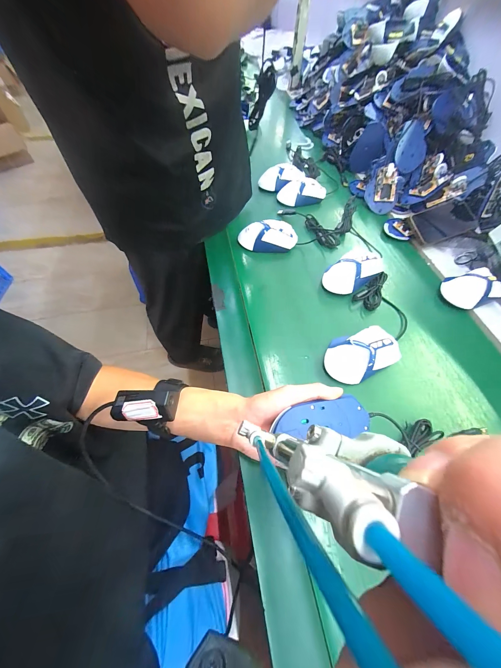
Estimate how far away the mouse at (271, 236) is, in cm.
50.0
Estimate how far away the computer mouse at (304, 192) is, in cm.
59.3
